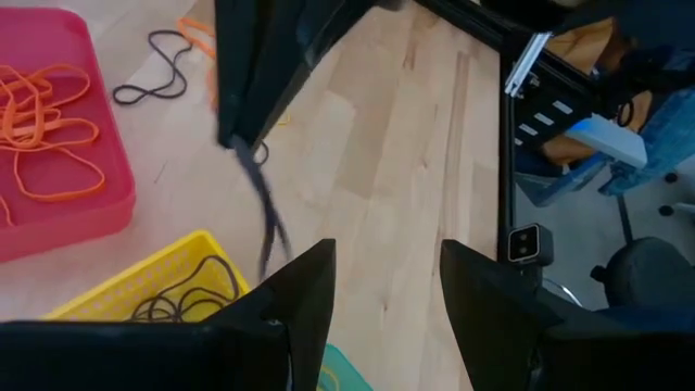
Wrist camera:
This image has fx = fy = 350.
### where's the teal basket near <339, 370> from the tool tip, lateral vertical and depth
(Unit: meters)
left by 0.019, then down by 0.164, then forward by 0.115

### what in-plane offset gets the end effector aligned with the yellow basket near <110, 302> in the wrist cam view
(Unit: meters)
left by 0.179, then down by 0.095

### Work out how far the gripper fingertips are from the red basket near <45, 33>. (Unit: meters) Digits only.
0.356

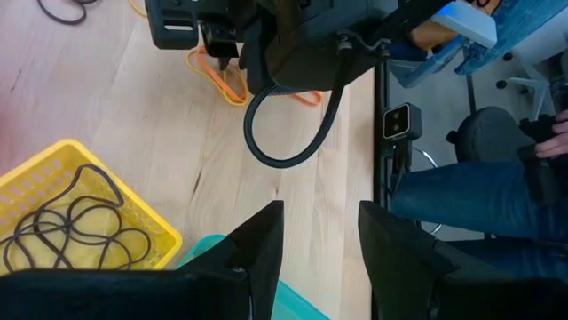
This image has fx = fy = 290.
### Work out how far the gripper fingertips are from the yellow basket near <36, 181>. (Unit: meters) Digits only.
0.209

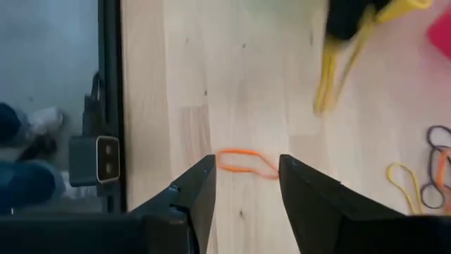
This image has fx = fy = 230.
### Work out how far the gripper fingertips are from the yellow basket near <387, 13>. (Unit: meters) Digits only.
0.300

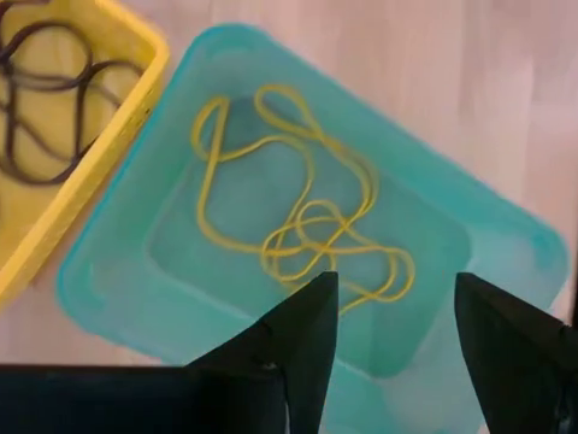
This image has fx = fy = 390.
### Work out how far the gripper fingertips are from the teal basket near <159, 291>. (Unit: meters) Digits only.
0.148

